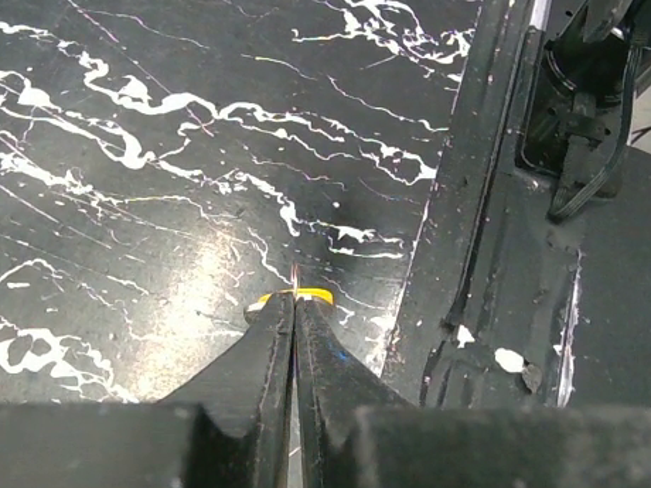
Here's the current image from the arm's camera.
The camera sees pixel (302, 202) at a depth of 33.6 centimeters.
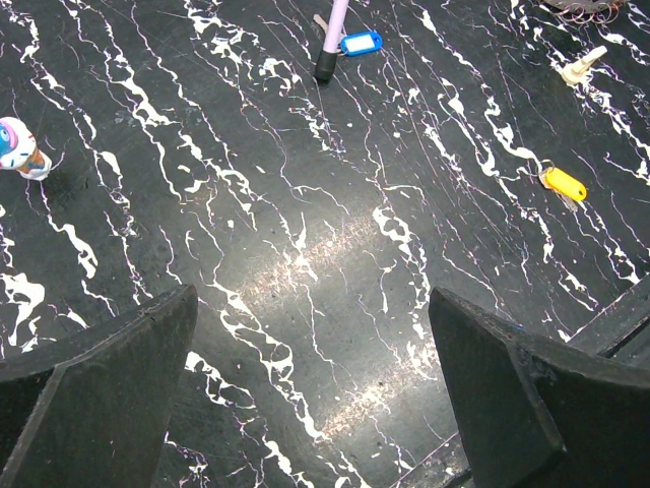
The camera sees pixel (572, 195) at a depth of 41.1 centimeters.
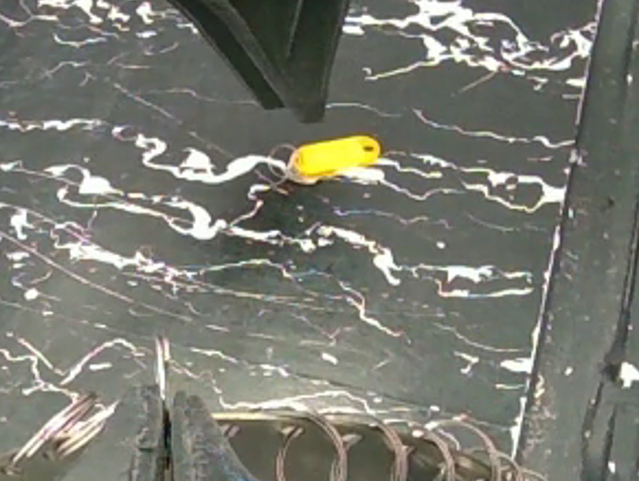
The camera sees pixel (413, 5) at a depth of 57.5 centimeters.
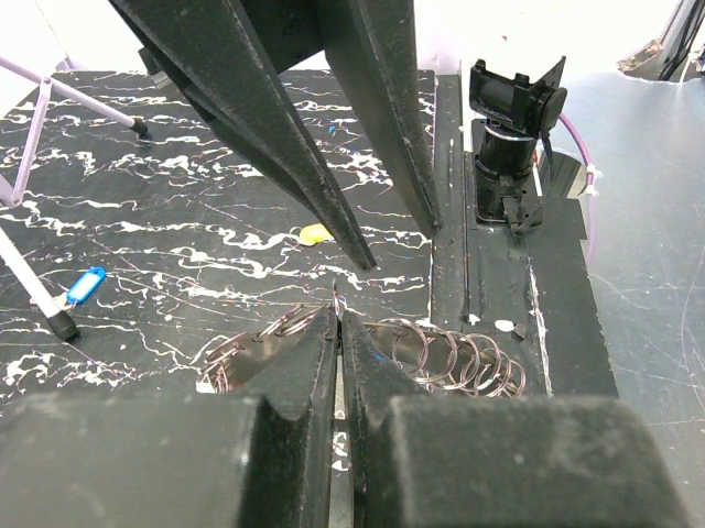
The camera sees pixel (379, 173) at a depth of 54.9 centimeters.
